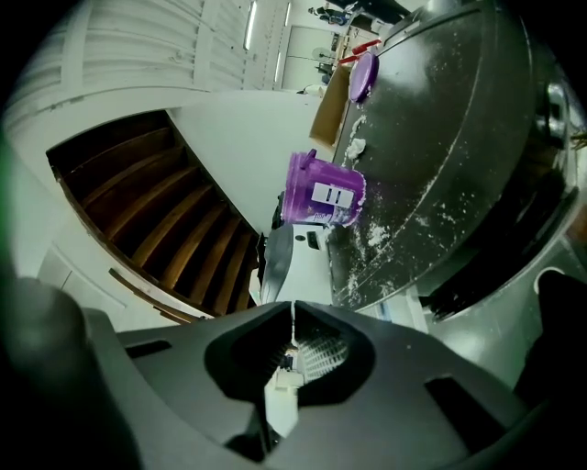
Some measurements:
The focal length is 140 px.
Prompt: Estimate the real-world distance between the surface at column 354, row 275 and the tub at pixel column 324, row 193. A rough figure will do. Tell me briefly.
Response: Approximately 174 millimetres.

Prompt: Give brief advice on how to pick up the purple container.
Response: Grip its sides gently and avoid spilling.

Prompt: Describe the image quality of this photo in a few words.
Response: Wide-angle distortion, dark corners, slightly soft with a greenish tint.

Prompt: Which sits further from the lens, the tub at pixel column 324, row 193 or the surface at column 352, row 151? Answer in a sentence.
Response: The surface at column 352, row 151, it's more distant.

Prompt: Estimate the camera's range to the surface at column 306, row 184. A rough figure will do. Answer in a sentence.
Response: The surface at column 306, row 184 sits about 247 millimetres away.

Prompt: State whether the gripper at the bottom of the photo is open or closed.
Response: The gripper looks closed or nearly closed, with its two fingertips close together.

